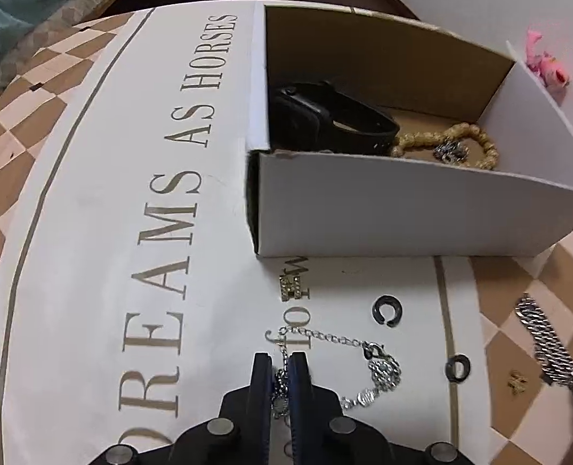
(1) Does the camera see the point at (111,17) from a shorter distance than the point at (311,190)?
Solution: no
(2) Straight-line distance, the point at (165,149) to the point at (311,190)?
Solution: approximately 4.5 in
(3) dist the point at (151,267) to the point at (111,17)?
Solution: approximately 13.7 in
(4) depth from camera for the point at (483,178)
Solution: approximately 3.9 in
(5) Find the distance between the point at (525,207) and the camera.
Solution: approximately 4.6 in
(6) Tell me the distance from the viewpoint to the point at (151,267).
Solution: approximately 5.7 in
